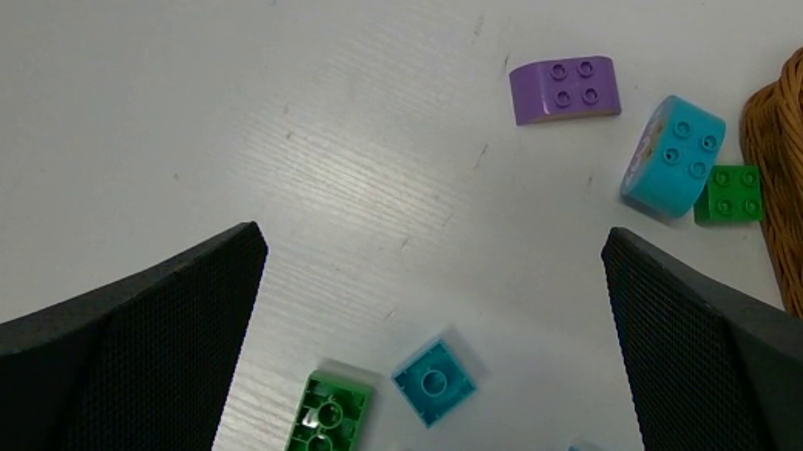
Q1. which way does the green lego at pixel x=331, y=411 need to move to get to the rounded teal lego at pixel x=681, y=141? left or right?
A1. Right.

Q2. in this photo, which way does the purple brick at pixel x=572, y=87 have to slide to end up at the green lego at pixel x=331, y=411: right or left?
A2. Left.

Q3. in the photo, does the rounded teal lego at pixel x=681, y=141 have to go down or up to get to the green lego at pixel x=331, y=411?
A3. Down.

